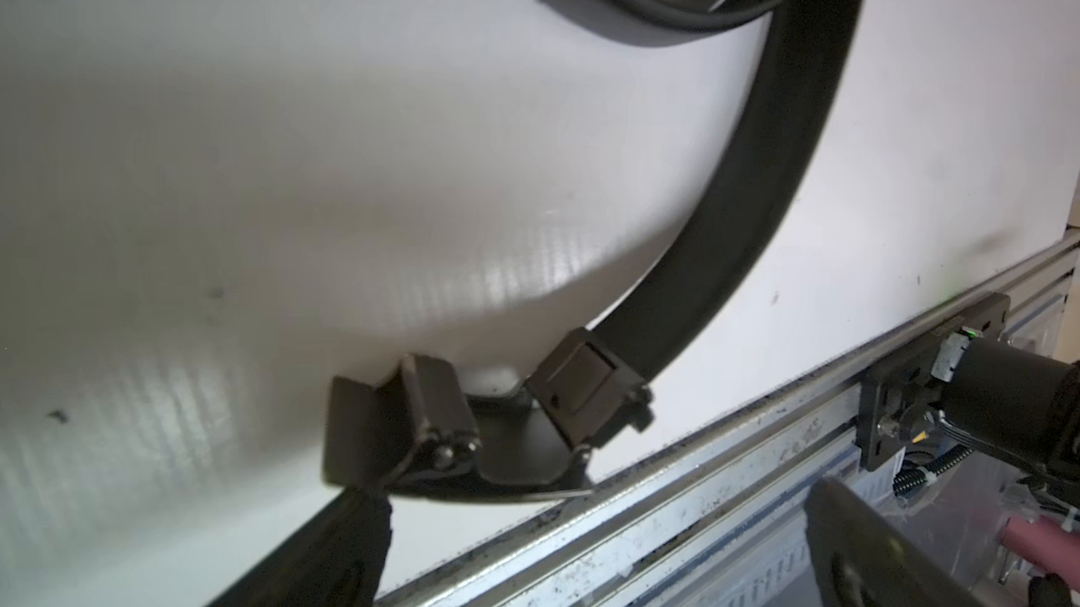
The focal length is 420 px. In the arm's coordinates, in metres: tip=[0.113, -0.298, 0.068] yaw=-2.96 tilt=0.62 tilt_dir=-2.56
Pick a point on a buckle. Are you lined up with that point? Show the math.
Buckle: pixel (580, 386)
Where the gripper would land if it went straight down: (508, 386)
Error right in the image ≈ 0.014 m
Error up in the image ≈ 0.006 m
Image right, in the arm's axes = (cos(yaw), sin(yaw)) = (cos(-2.96), sin(-2.96)) = (-0.984, -0.181)
Image up, in the arm's axes = (-sin(yaw), cos(yaw)) = (0.181, -0.984)
Move = error right × image right + error up × image up = 0.014 × (-0.984, -0.181) + 0.006 × (0.181, -0.984) = (-0.013, -0.008) m
Target = tip + move = (0.113, -0.298) + (-0.013, -0.008) = (0.100, -0.306) m
Distance to move = √((-0.013)² + (-0.008)²) = 0.015 m
Lined up (within 0.02 m)? 0.015 < 0.02, so yes
